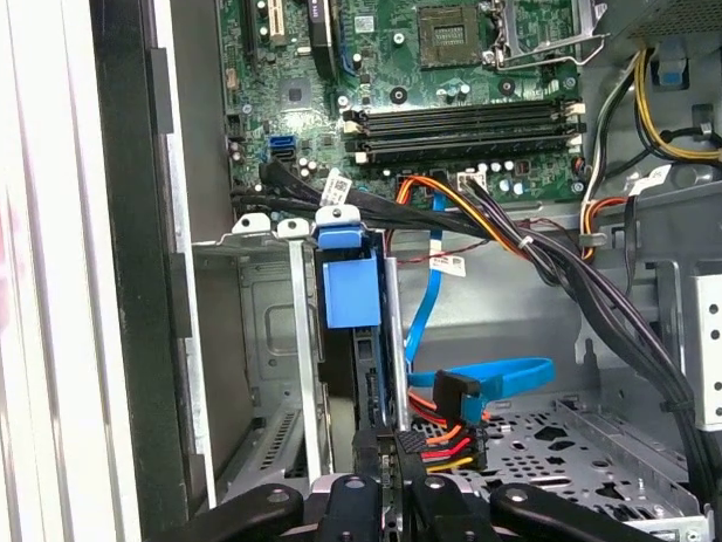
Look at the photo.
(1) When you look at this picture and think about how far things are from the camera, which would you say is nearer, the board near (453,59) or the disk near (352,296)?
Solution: the disk
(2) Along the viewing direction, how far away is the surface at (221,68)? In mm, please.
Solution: 321 millimeters
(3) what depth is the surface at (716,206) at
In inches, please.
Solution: 8.2 inches
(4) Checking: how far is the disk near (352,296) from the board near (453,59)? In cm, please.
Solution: 21.9 centimeters
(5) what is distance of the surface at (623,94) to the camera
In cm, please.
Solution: 31.3 centimeters
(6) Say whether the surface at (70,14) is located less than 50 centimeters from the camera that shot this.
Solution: yes
